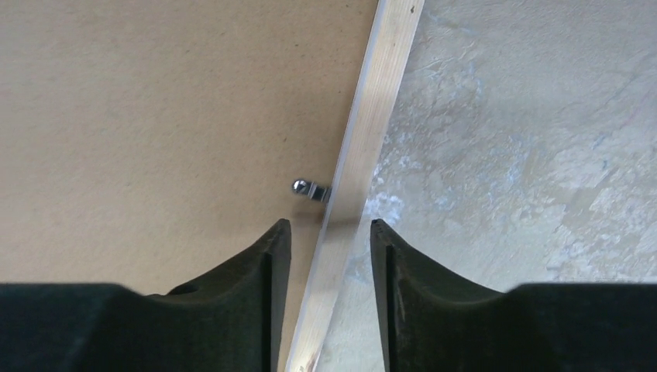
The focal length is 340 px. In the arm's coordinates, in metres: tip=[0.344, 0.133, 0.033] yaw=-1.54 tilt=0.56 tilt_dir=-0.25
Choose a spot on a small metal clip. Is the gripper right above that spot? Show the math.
Small metal clip: at (304, 187)
Going straight down, the gripper lands at: (326, 213)
Gap right in the image ≈ -0.010 m
Gap up in the image ≈ 0.012 m
Image right, in the arm's axes = (cos(yaw), sin(yaw)) = (cos(-1.54), sin(-1.54)) = (0.031, -1.000)
Image up, in the arm's axes = (-sin(yaw), cos(yaw)) = (1.000, 0.031)
Move = gap right · image right + gap up · image up = -0.010 · (0.031, -1.000) + 0.012 · (1.000, 0.031) = (0.012, 0.010) m
Goal = tip + move = (0.344, 0.133) + (0.012, 0.010) = (0.356, 0.143) m
Length of the move = √(0.012² + 0.010²) = 0.016 m
Lined up (within 0.02 m)? 0.016 < 0.02, so yes
